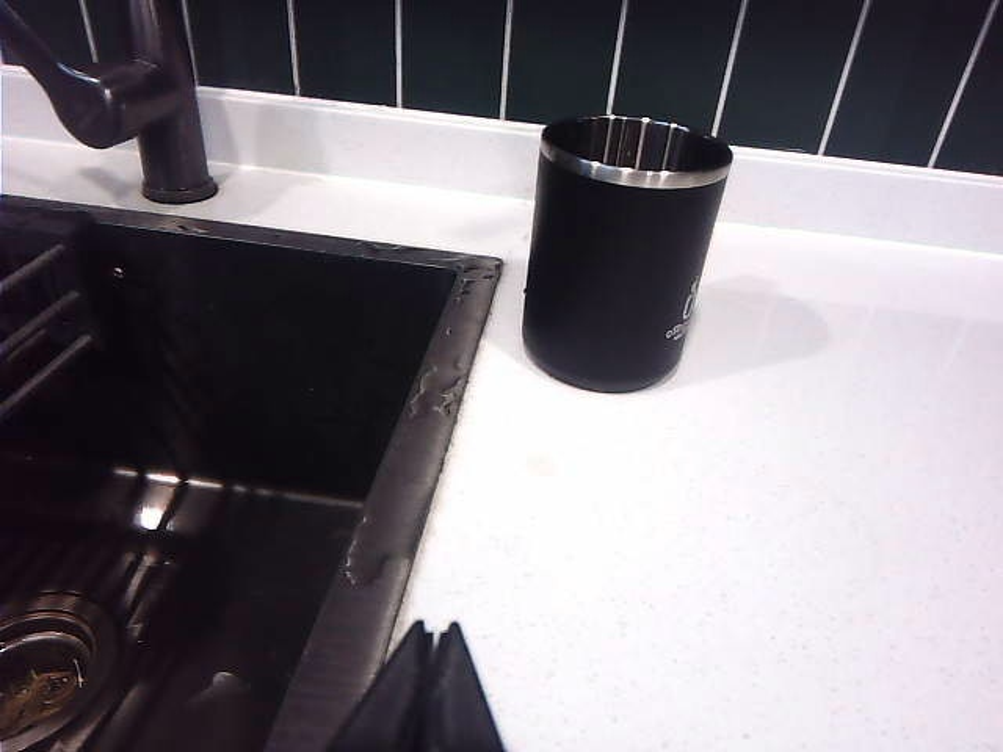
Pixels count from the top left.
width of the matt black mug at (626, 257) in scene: 7.9 cm.
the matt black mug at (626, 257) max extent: 13.4 cm.
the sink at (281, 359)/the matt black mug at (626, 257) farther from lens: The sink.
